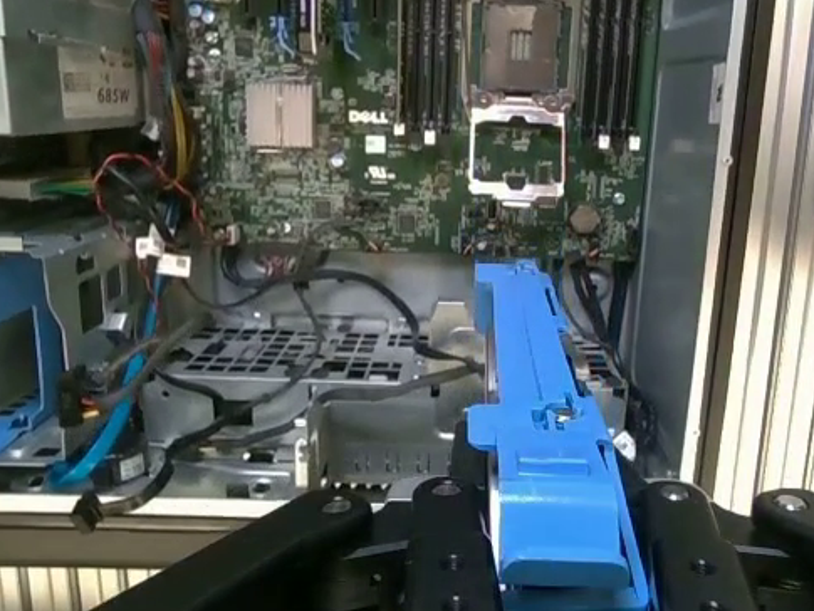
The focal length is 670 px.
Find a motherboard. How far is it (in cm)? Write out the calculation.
Position in the image: (420, 12)
Opposite edges: (183, 45), (658, 45)
Span in pixels = 658 - 183 = 475 px
Physical span ≈ 31.8 cm
Depth = focal length · physical span / span in pixels = 670 · 31.8 / 475 = 44.9 cm
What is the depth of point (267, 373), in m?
0.418
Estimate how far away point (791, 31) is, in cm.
47.6
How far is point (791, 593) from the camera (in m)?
0.108
